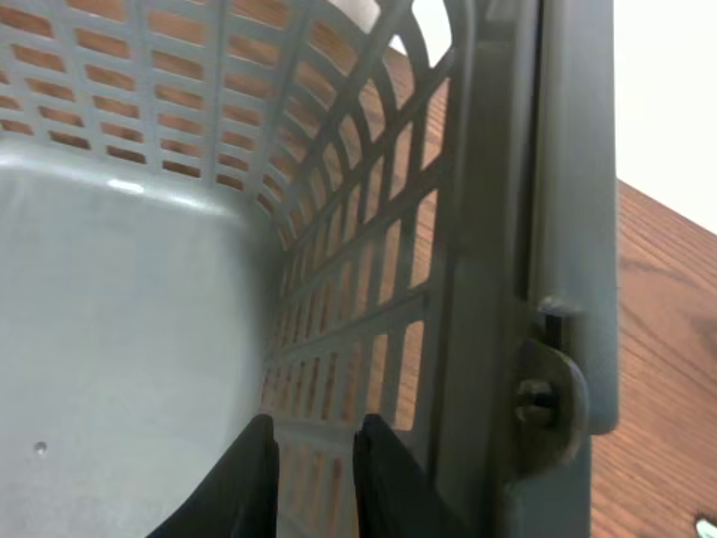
How far is pixel 90,393 to pixel 660,35 in m? Reply in plain English.
0.439 m or so.

In three-dimensional space, how far apart are pixel 674,308 and pixel 41,290 in m? Reply in plain English.
I'd say 0.506 m.

From pixel 710,212, how far is pixel 655,317 in m? Reply in plain English.
That's roughly 0.115 m.

Tell which is farther away: pixel 655,317 or pixel 41,290. Reply in plain English.
pixel 655,317

In this image, is pixel 136,310 over 0.2 m away from the camera?
Yes.

